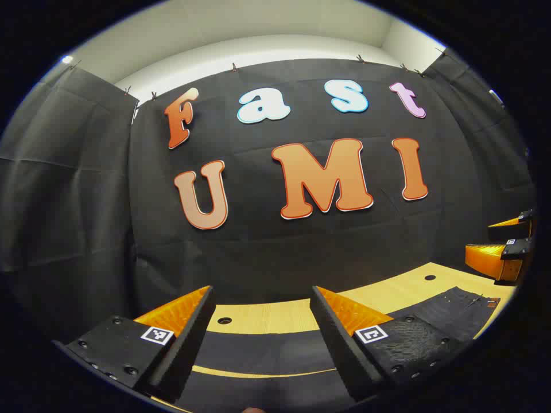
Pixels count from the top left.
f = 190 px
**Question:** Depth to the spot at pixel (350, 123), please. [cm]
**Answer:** 72.9cm

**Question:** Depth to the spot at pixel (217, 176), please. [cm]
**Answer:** 84.4cm

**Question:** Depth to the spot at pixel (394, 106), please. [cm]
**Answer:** 67.0cm

